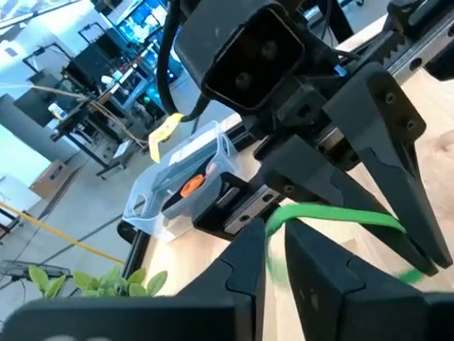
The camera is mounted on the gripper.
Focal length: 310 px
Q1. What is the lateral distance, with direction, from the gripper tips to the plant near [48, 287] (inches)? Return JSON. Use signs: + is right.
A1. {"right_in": -6.8}

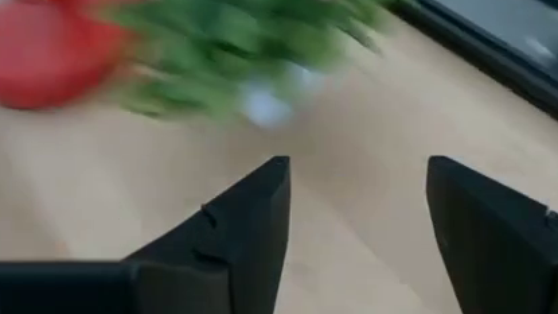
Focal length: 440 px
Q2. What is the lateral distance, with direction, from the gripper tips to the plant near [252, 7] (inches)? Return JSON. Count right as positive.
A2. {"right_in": -1.6}

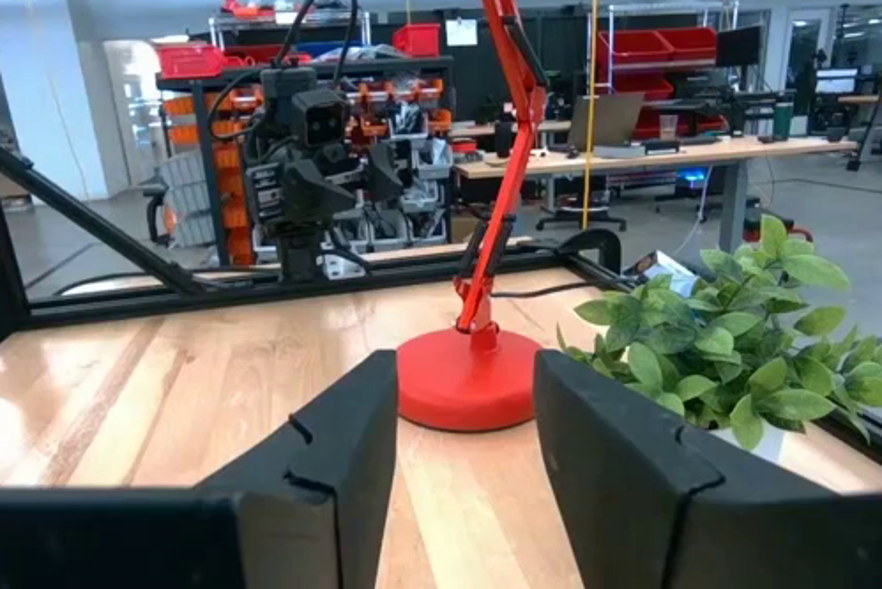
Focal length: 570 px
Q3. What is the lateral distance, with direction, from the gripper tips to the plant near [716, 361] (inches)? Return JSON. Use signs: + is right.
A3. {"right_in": 5.6}

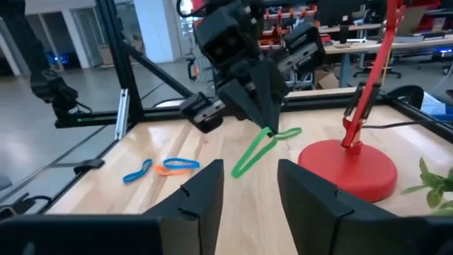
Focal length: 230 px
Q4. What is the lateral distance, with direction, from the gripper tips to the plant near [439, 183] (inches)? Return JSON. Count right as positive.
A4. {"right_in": 7.9}

